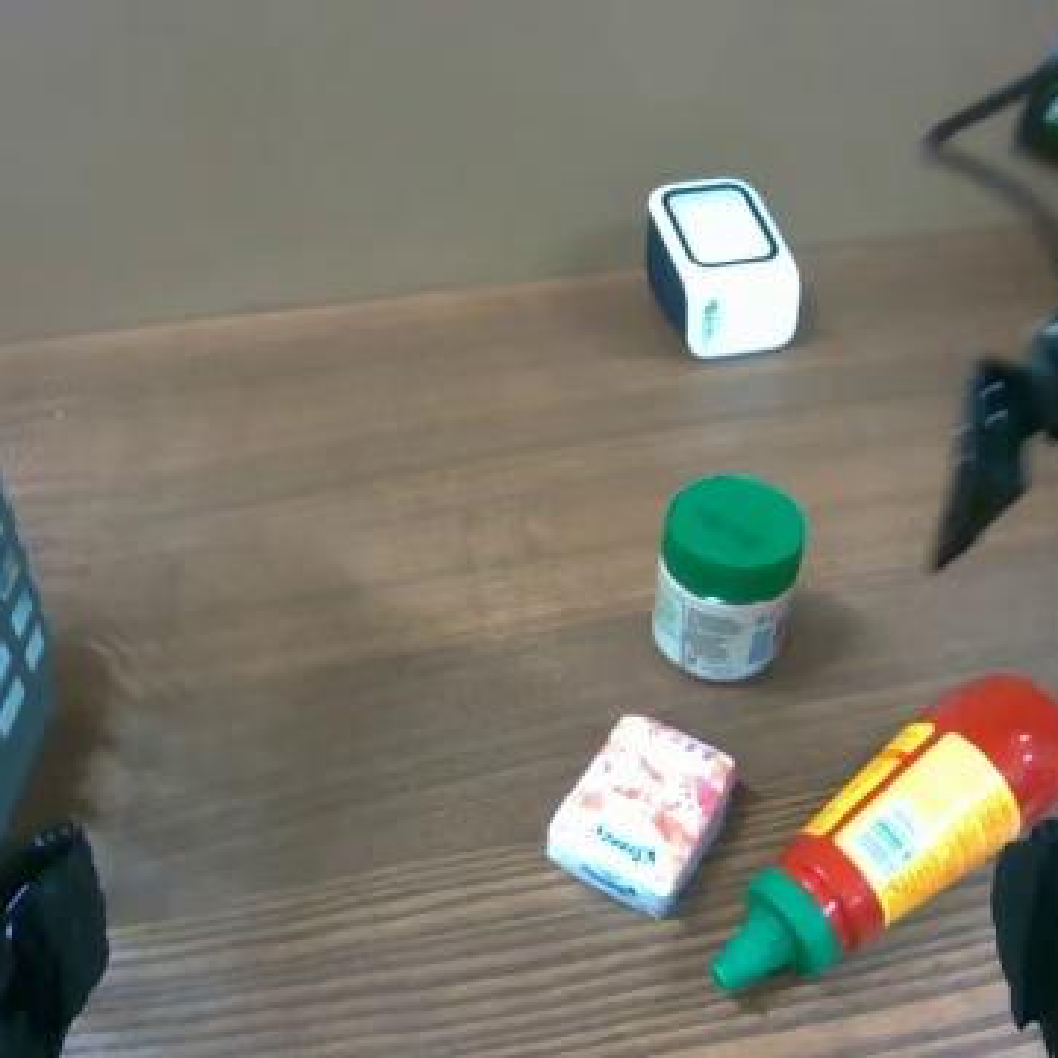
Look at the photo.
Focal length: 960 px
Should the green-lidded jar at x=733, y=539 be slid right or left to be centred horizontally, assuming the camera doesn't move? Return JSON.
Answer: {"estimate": "left"}
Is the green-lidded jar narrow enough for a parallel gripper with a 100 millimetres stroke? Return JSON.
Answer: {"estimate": true}
